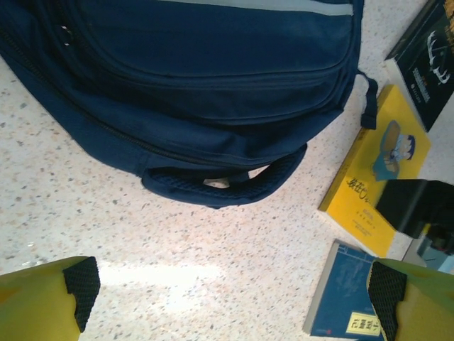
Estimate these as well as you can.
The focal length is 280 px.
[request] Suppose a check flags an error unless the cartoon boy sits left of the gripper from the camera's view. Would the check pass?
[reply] no
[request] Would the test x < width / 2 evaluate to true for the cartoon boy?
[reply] no
